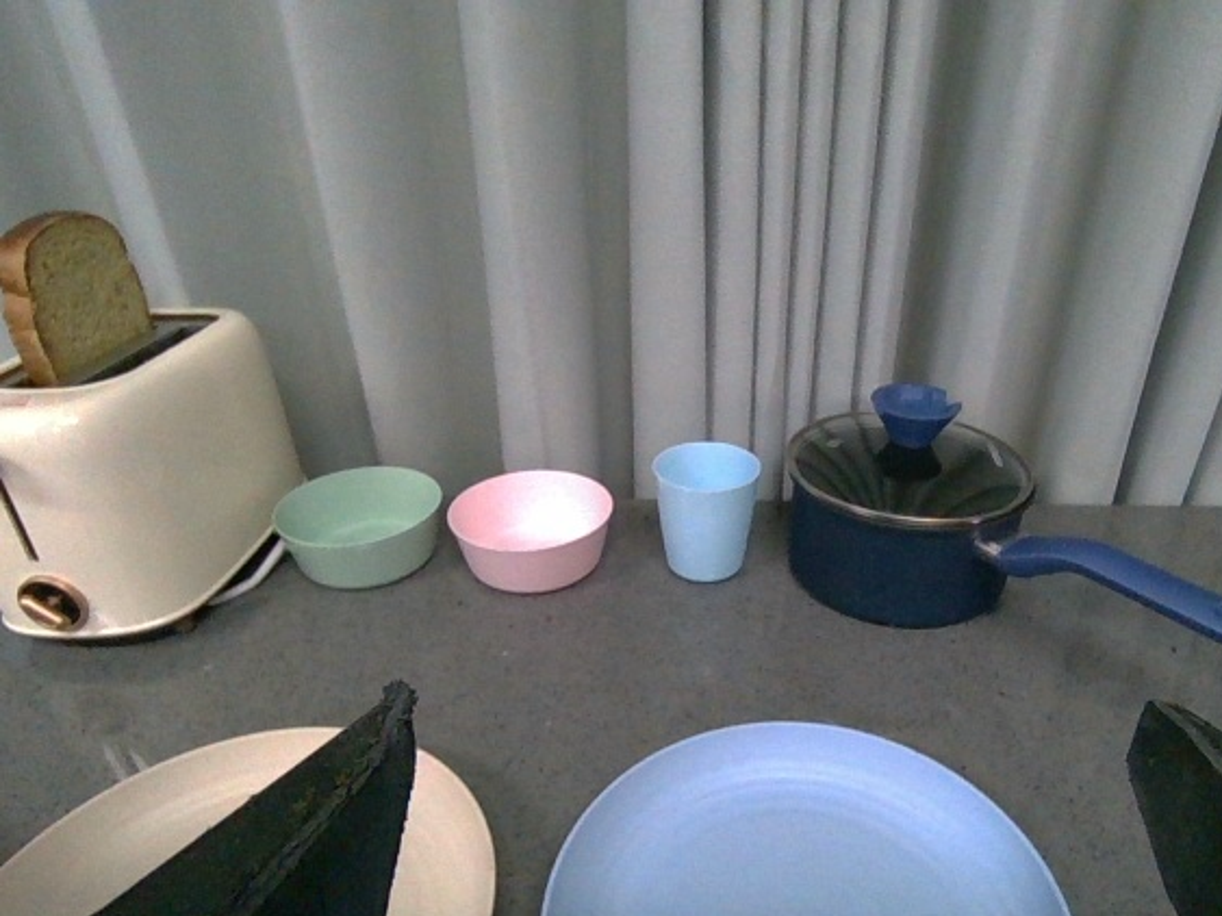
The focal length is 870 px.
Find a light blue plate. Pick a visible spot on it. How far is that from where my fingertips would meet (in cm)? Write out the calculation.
Where the fingertips would meet: at (763, 725), depth ≈ 10.0 cm
Light blue plate: at (815, 891), depth ≈ 39.3 cm
Forward = object depth - fingertip depth = 39.3 - 10.0 = 29.3 cm
Right of the fingertips ≈ 4.7 cm
Down from the fingertips ≈ 14.1 cm
Total distance = √(forward² + right² + down²) = √(29.3² + 4.7² + 14.1²) = 32.9 cm
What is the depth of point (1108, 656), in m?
0.550
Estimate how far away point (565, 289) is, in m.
0.641
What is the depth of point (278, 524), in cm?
59.6
